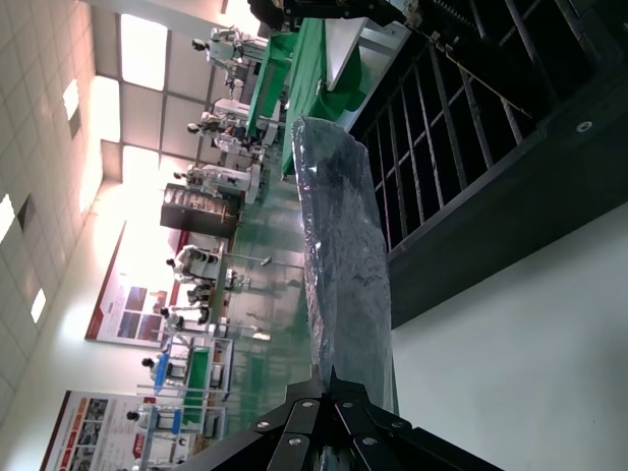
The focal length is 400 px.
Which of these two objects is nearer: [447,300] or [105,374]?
[447,300]

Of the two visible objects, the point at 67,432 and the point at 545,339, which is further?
the point at 67,432

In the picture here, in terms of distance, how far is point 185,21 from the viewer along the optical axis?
6271 millimetres

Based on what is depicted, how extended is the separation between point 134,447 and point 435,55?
26.254ft

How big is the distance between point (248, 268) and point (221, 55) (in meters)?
3.495

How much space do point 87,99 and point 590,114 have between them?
876.7cm

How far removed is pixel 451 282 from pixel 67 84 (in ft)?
25.496

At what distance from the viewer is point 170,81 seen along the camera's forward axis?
774.7 cm

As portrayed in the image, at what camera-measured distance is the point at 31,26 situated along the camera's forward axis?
515.6cm

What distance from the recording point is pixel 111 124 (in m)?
8.363

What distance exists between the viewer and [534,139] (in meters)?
0.343

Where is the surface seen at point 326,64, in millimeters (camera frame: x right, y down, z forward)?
(54, -763, 1773)

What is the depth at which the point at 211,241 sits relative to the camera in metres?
9.463

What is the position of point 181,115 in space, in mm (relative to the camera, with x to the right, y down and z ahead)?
(-2786, -2527, 8318)

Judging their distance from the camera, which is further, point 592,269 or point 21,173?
point 21,173

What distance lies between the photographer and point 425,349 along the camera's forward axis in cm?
64.6

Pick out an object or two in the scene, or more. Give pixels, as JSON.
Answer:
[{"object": "packaging", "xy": [341, 266]}]

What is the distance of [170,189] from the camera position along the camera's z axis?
8.681 m
